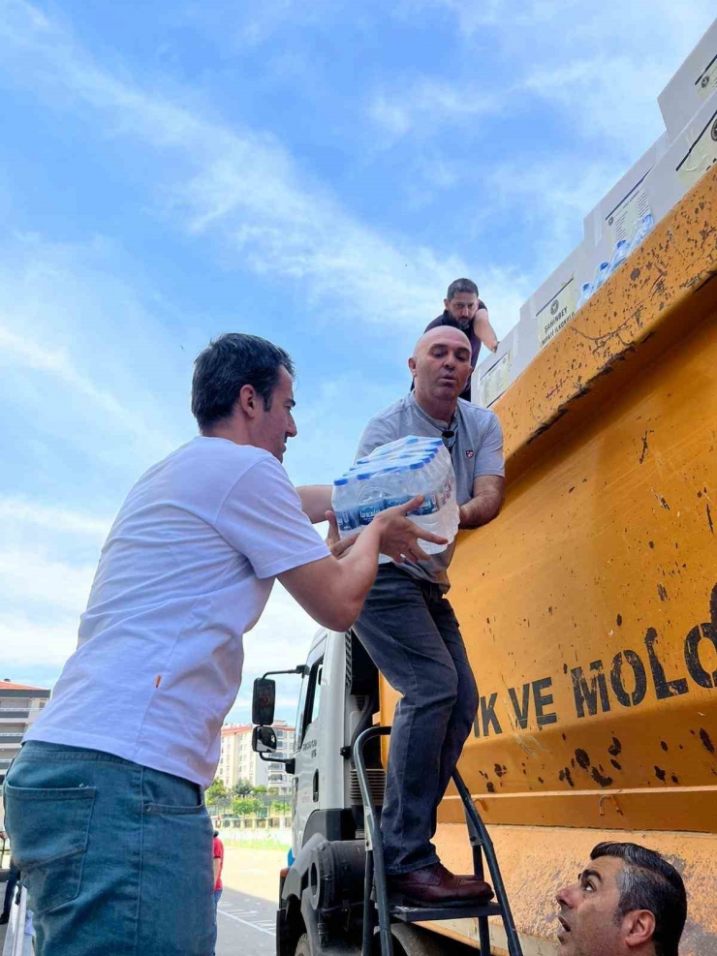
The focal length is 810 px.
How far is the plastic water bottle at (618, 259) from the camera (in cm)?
231.8
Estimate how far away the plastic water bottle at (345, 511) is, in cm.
222.9
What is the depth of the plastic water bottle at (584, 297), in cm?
250.6
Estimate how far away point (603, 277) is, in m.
2.416
